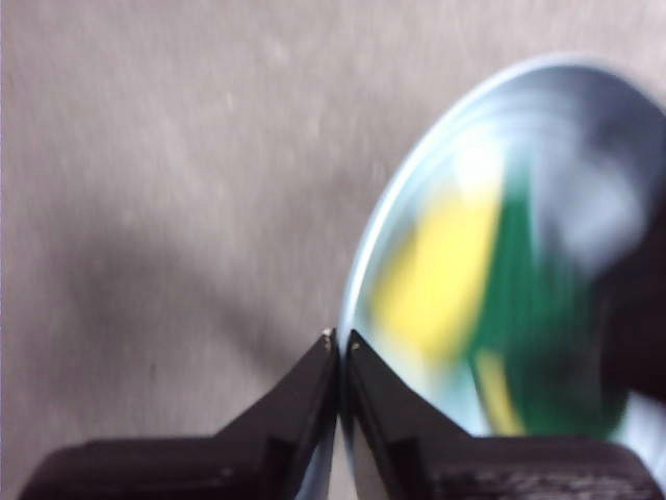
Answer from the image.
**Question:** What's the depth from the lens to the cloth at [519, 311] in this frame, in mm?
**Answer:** 176 mm

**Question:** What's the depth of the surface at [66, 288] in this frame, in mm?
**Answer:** 297 mm

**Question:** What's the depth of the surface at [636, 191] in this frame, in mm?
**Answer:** 189 mm

